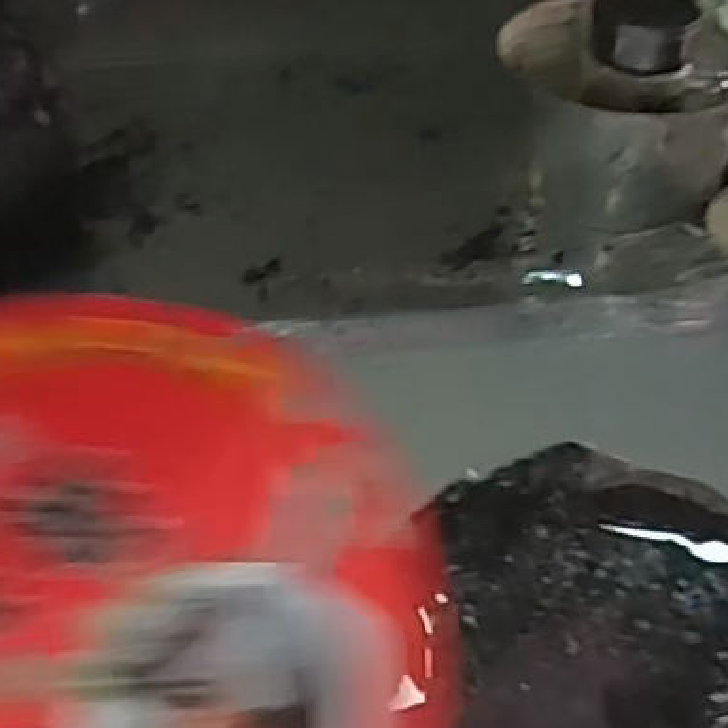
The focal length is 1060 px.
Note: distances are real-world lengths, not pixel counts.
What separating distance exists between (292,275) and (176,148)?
7.71 inches

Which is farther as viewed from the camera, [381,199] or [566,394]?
[381,199]

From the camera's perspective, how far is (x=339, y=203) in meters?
0.81

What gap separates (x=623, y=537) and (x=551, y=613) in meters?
0.03

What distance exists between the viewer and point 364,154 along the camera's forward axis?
0.85m

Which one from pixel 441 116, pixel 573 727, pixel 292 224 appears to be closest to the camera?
pixel 573 727

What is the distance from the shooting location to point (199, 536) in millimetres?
189

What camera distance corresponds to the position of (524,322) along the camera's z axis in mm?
726

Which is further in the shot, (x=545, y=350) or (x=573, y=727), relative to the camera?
(x=545, y=350)

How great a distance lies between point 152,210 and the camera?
77.8cm

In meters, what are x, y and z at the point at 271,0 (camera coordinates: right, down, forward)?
(-0.101, -0.398, 1.177)

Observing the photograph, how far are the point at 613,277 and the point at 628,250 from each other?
2.1cm

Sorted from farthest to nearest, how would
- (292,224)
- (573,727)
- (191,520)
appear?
(292,224) → (573,727) → (191,520)

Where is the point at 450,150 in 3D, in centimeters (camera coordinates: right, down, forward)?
(6.9, -16.8, 83.7)

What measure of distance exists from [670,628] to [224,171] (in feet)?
2.02

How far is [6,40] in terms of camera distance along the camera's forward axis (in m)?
0.62

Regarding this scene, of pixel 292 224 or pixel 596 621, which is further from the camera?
pixel 292 224

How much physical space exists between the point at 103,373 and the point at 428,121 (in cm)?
73.5

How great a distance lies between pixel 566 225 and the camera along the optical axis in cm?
79.9

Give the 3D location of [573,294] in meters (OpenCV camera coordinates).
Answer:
(0.143, -0.048, 0.719)

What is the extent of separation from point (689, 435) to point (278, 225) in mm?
331

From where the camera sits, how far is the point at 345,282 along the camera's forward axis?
2.375 ft

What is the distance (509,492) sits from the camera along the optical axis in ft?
1.12
